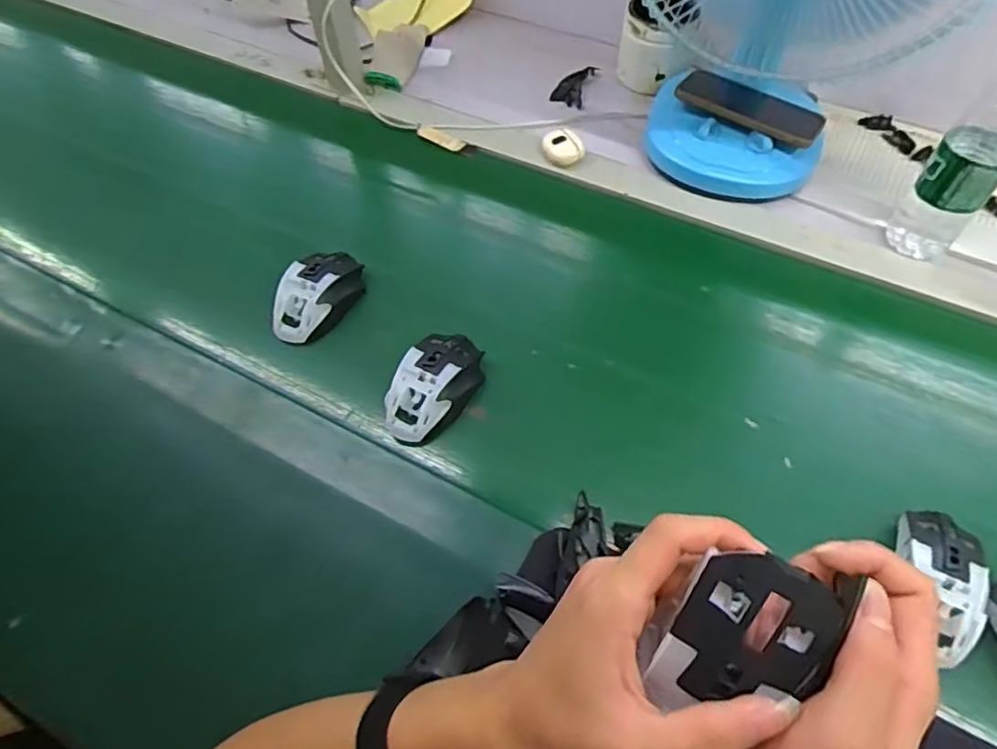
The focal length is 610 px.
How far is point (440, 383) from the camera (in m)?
0.533
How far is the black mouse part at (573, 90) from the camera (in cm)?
81.9
